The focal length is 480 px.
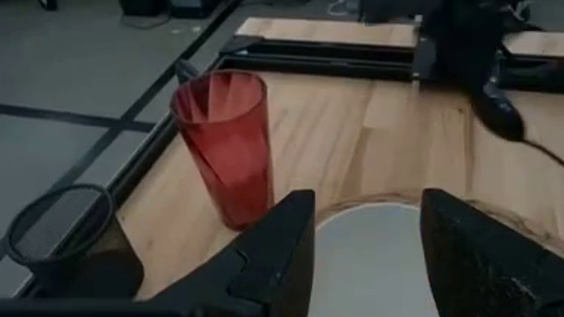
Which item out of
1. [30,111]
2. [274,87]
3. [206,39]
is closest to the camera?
[274,87]

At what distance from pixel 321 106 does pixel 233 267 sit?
2.038 feet

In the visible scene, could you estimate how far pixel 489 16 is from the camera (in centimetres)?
36.9

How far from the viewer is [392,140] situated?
604mm

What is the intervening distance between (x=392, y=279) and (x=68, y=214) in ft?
0.988

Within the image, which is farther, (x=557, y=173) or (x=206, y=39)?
(x=206, y=39)

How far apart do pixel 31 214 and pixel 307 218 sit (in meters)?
0.432

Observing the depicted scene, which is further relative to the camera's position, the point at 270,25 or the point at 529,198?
the point at 270,25

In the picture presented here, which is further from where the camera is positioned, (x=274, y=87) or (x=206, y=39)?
(x=206, y=39)

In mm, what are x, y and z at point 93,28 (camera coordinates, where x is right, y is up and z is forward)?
(-1150, 800, 3016)

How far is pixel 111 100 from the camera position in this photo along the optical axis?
235.3cm

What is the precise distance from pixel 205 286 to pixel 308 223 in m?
0.029

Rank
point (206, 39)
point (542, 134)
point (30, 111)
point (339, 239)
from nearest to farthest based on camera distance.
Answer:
point (339, 239)
point (542, 134)
point (30, 111)
point (206, 39)

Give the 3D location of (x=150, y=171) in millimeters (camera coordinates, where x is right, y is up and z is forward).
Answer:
(-163, -16, 624)

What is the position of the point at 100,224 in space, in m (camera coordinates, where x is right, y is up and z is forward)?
(-0.168, -0.061, 0.471)

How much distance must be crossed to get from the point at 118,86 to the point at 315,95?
1967 mm

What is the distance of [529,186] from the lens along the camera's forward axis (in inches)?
20.18

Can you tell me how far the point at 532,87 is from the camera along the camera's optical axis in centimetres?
64.0

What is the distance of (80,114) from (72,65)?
20.18 inches

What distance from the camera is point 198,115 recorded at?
1.613 ft

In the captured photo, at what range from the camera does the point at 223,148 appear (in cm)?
45.4

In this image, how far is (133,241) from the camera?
0.540 meters

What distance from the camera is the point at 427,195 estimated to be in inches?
3.98
